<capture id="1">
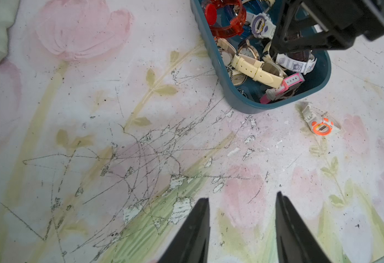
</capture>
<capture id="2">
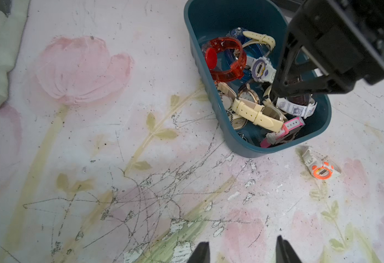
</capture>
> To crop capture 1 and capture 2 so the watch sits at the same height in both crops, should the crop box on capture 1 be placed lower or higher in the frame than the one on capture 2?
higher
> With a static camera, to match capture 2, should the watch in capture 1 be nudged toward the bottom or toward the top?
toward the bottom
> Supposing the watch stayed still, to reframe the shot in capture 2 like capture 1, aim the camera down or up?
down
